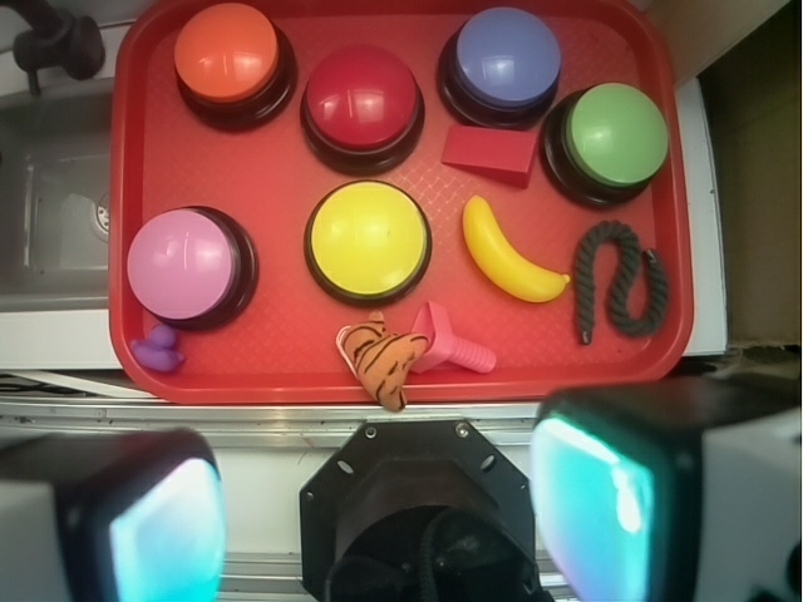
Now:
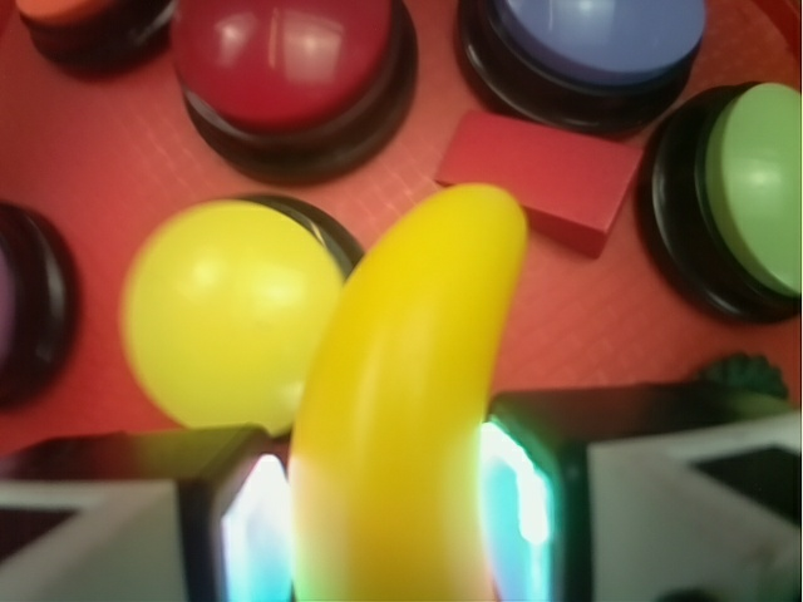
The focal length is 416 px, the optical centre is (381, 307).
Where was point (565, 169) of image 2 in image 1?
[503, 147]
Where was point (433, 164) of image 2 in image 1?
[439, 155]
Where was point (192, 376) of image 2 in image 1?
[353, 267]
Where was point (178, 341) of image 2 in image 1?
[344, 252]
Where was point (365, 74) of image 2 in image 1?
[406, 117]
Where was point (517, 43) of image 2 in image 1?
[472, 91]
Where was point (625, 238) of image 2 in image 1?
[537, 176]
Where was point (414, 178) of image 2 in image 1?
[431, 163]
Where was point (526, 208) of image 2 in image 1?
[488, 168]
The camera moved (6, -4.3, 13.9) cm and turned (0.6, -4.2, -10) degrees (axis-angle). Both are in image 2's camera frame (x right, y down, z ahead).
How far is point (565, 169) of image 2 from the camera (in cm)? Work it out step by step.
Match in image 1: (503, 147)
Lens distortion: small
Without the rotation = (503, 147) rotated by (-0.6, 4.2, 10) degrees = (563, 175)
Shift in y = 175 - 169 = 6 px, too small to triangulate
Estimated depth ~ 12.6 cm
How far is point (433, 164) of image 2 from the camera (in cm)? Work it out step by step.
Match in image 1: (439, 155)
Lens distortion: small
Without the rotation = (439, 155) rotated by (-0.6, 4.2, 10) degrees = (496, 173)
Shift in x = 496 - 433 = 63 px
Pixels from centre = 496 - 381 = 115 px
Depth = (focal length * move right - pixels from centre * move ahead) / shift = (416 * 6 - 115 * 13.9) / 63 = (2496 - 1598.5) / 63 = 897.5 / 63 = 14.2 cm
